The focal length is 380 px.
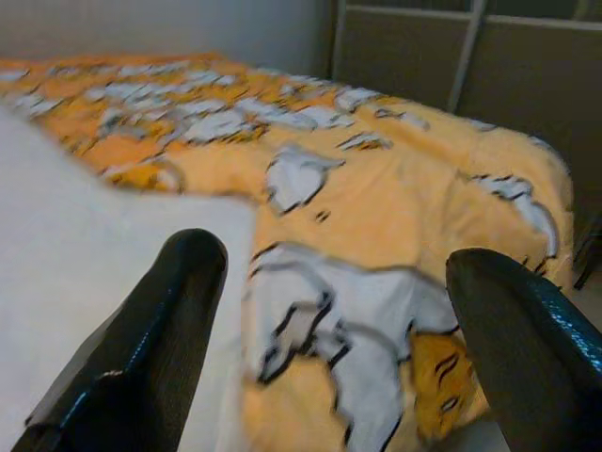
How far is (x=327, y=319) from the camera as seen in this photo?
1.177 feet

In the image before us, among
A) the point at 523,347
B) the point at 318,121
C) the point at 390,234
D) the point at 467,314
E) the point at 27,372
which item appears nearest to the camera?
the point at 523,347

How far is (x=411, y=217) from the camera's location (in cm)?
44.3

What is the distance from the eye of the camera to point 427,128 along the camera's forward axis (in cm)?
80.9

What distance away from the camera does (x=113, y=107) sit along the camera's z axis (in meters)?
0.815

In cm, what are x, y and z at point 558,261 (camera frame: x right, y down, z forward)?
(40.4, 5.3, 60.7)

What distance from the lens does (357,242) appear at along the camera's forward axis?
17.18 inches

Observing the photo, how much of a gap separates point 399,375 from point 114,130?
62.4 centimetres

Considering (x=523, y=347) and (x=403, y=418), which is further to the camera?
(x=403, y=418)

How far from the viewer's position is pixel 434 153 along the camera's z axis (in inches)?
26.89

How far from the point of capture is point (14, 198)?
510 mm

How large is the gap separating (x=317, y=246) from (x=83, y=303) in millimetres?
237

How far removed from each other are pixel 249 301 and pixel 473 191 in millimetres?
330

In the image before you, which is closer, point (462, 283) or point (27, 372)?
point (462, 283)

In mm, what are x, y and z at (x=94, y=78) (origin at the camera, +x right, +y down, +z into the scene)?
(-565, -404, 1037)

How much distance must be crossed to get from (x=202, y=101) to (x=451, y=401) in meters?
0.797

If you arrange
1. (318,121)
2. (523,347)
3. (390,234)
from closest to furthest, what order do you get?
(523,347) < (390,234) < (318,121)

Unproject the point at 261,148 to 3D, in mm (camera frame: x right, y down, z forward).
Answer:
(-66, -124, 604)

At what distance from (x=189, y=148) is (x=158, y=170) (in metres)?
0.089

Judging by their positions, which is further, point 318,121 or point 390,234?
point 318,121

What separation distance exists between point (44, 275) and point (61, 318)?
0.073 meters

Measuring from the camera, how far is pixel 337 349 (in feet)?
1.125

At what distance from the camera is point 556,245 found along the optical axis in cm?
61.4
